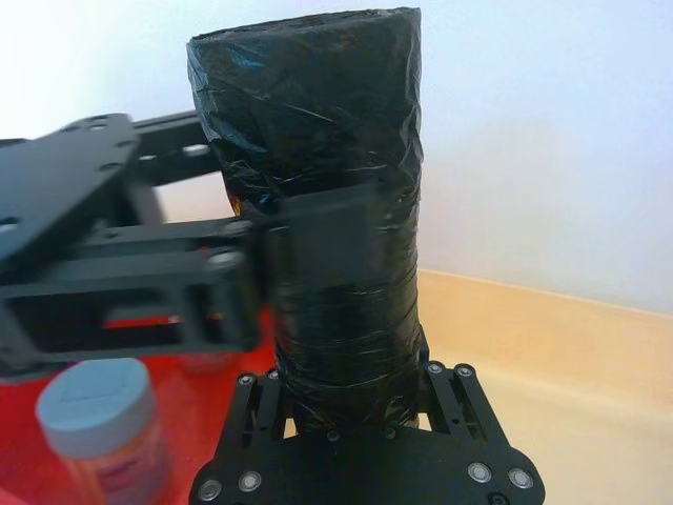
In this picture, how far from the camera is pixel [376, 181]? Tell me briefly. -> That's 0.093 m.
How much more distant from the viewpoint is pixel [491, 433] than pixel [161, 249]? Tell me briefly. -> By about 0.043 m.
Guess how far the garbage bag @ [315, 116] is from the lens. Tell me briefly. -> Depth: 0.084 m.
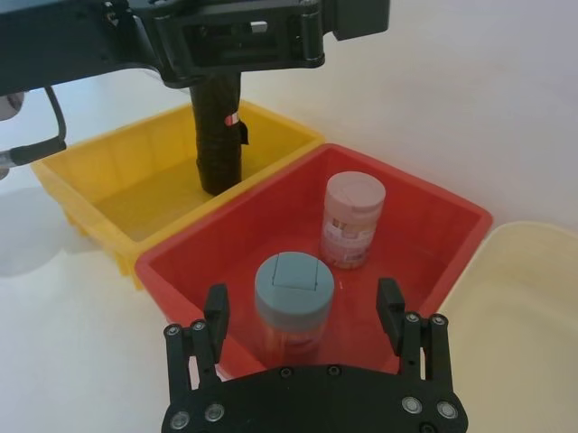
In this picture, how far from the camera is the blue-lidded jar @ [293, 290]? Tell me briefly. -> That's 0.213 m.
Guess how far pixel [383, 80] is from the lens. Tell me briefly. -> Depth: 0.383 m.
